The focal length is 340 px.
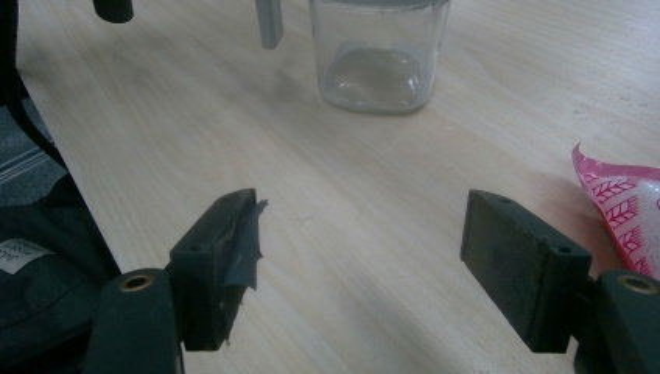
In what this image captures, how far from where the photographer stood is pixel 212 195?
0.594 feet

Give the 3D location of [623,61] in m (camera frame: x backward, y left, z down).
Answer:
(-0.225, -0.198, -0.085)

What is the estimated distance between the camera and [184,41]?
0.28 metres

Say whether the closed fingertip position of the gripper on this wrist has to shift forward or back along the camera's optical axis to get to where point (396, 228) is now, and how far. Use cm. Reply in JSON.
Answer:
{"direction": "forward", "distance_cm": 5.2}

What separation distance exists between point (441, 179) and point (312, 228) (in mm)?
73

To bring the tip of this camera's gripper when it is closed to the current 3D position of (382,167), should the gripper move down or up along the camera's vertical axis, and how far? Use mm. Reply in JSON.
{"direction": "up", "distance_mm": 19}

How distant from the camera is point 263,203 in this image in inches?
6.49

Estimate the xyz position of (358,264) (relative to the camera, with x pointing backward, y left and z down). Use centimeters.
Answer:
(-15.5, -1.4, 3.5)

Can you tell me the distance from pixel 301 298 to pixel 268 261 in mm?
24

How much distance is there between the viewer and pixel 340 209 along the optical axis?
6.76 inches

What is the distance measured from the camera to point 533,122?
0.20 m

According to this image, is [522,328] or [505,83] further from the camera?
[505,83]

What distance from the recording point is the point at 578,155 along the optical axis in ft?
0.51

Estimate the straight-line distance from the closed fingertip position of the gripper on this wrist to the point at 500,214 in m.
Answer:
0.04

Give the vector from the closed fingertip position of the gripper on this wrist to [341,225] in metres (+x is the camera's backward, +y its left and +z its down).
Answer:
(-0.054, 0.003, 0.010)

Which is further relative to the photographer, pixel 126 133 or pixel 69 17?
pixel 69 17

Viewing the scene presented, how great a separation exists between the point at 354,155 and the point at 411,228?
54mm

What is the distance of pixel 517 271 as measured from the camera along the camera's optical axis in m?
0.08

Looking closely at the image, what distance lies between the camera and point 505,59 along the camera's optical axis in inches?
9.19

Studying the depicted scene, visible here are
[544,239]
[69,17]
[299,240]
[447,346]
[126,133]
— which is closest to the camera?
[544,239]

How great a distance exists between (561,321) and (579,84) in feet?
0.67

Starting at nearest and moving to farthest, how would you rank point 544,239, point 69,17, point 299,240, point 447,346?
point 544,239 < point 447,346 < point 299,240 < point 69,17

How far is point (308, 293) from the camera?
0.15m

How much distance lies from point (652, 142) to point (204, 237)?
23.5 cm

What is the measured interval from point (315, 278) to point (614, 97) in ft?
0.69

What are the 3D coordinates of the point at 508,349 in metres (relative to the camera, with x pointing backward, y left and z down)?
(-0.130, -0.070, 0.063)
